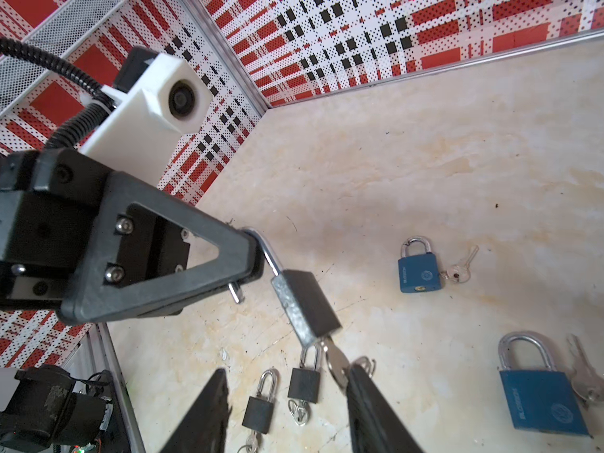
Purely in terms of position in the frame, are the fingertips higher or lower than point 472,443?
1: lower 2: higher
2
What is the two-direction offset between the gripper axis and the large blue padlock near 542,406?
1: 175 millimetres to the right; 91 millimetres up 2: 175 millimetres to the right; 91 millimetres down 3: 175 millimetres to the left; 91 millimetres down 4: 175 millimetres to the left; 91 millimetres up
2
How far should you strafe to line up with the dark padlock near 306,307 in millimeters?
10 millimetres to the right
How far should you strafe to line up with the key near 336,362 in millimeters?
19 millimetres to the right
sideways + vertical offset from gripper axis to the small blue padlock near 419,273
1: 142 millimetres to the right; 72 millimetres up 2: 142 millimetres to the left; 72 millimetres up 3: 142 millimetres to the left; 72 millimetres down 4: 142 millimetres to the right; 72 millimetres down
4
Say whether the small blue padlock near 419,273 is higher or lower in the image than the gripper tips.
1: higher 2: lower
1
